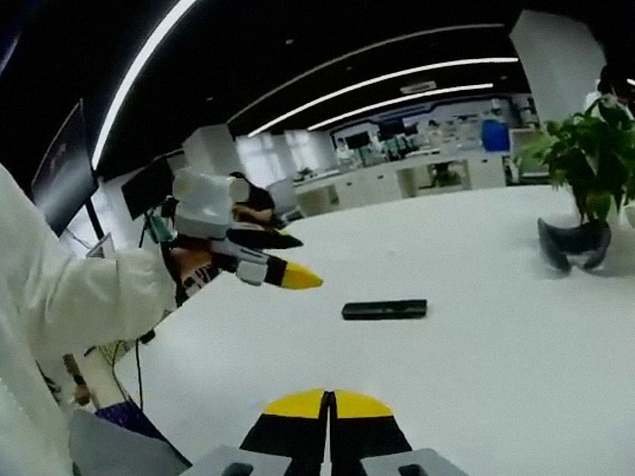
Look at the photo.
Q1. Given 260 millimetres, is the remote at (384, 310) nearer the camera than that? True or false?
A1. False

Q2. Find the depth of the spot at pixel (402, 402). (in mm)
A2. 229

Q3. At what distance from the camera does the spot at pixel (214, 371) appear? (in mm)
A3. 390

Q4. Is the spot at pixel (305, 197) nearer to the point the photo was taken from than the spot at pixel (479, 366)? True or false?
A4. False

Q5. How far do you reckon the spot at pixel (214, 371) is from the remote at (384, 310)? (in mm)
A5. 333

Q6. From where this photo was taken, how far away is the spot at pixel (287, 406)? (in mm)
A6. 77

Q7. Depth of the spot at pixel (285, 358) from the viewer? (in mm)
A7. 373

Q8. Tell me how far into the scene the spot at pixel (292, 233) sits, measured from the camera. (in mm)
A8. 1164

